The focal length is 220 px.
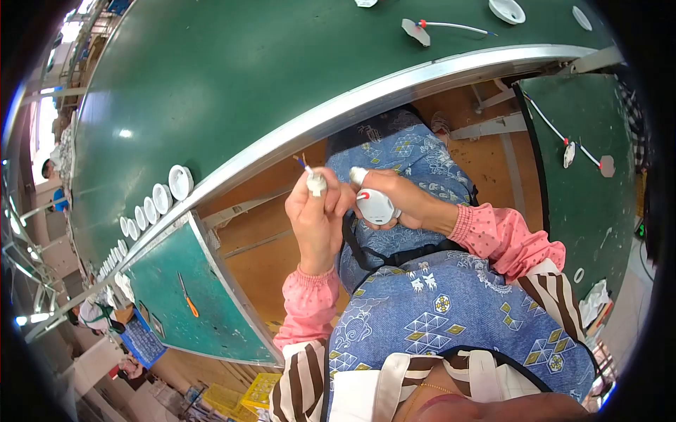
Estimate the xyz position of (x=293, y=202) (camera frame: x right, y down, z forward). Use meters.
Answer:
(-0.047, -0.015, 0.266)

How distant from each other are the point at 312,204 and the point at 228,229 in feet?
3.792

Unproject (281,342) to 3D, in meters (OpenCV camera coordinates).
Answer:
(-0.091, 0.230, 0.334)

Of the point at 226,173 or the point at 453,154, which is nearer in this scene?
the point at 226,173

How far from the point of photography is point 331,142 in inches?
20.07

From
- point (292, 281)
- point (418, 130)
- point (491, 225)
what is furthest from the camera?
point (418, 130)

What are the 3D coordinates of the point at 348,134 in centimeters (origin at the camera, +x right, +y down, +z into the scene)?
(3.9, -19.7, 50.5)

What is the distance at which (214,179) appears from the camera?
344 mm

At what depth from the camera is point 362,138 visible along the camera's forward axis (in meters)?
0.506

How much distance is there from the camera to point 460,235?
10.91 inches

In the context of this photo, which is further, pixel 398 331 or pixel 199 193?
pixel 199 193

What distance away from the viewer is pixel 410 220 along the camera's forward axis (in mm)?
301

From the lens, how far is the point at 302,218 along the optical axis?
0.832 ft

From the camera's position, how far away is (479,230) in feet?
0.841

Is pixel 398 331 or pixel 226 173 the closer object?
pixel 398 331

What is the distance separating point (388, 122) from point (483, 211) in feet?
1.162

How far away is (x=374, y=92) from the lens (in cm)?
24.9

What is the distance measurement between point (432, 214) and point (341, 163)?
0.279 metres

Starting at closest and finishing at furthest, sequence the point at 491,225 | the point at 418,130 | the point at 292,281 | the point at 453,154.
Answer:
the point at 491,225, the point at 292,281, the point at 418,130, the point at 453,154

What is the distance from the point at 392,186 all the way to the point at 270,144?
0.617 ft

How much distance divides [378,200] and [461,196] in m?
0.218

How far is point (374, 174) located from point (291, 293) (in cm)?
21.0

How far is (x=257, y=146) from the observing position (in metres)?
0.314
